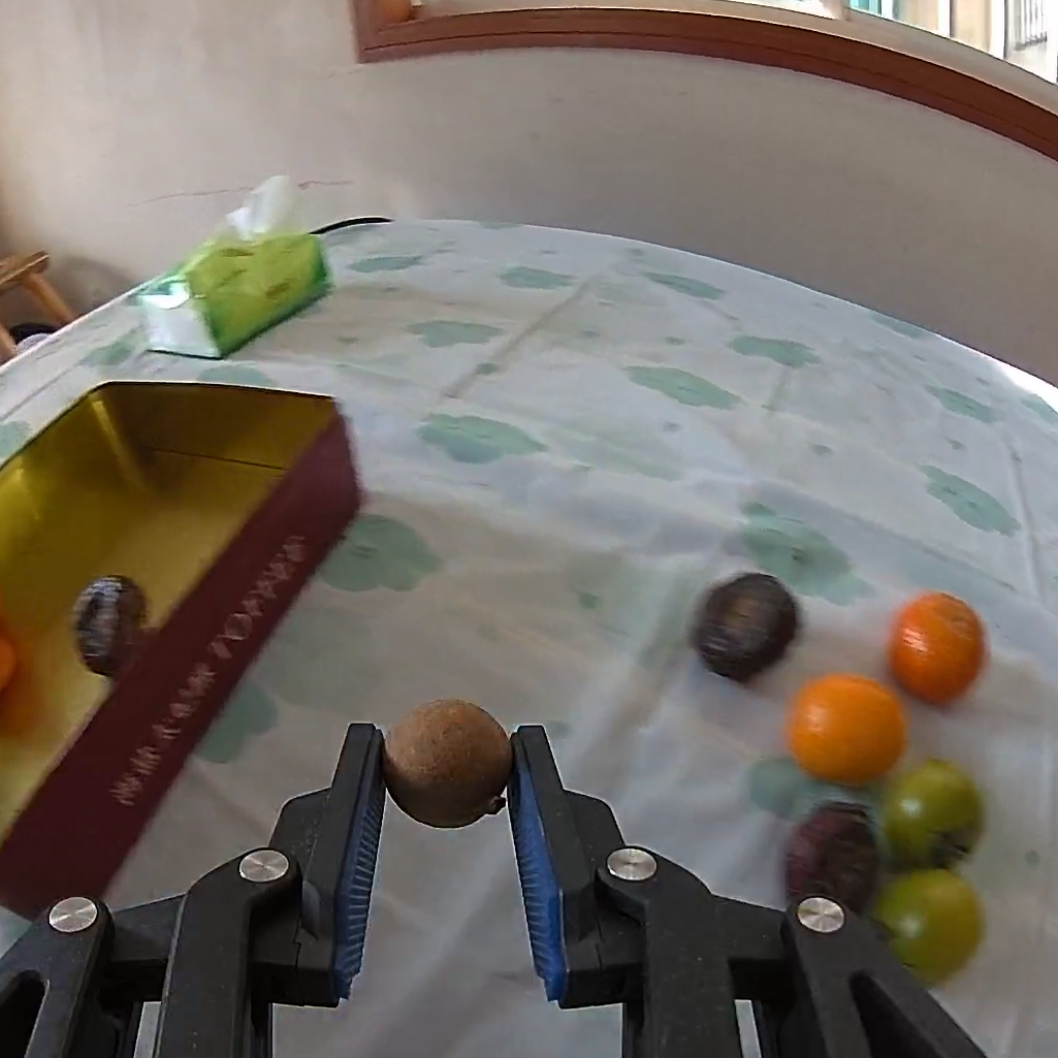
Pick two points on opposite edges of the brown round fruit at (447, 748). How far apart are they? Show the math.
Physical size ≈ 2.3 cm
Edge pixels: (447, 699), (447, 828)
Apparent size = 828 - 699 = 129 px
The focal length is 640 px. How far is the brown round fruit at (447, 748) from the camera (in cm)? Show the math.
Depth = focal length * physical size / apparent size = 640 * 2.3 / 129 = 11.4 cm
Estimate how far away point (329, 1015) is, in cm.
14.2
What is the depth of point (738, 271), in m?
0.471
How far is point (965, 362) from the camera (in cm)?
36.3
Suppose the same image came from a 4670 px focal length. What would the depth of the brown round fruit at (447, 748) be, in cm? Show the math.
Depth = focal length * physical size / apparent size = 4670 * 2.3 / 129 = 83.3 cm
